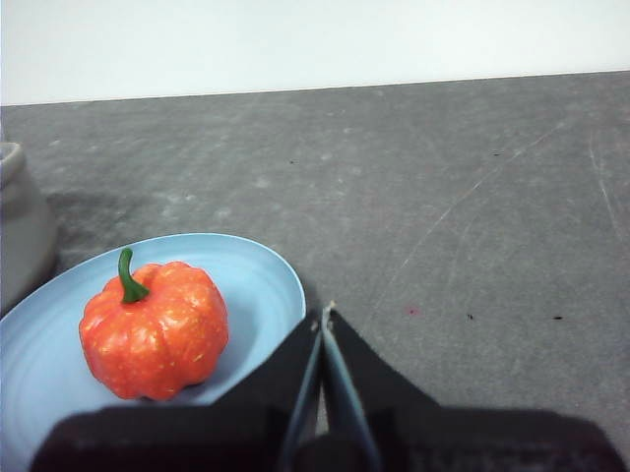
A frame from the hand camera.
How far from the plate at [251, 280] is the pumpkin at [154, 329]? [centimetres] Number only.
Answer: 10.6
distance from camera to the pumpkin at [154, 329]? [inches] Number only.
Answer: 9.0
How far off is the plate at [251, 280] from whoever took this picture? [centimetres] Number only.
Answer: 32.8
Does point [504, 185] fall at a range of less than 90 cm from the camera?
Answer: yep
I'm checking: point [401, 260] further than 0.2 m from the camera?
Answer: yep
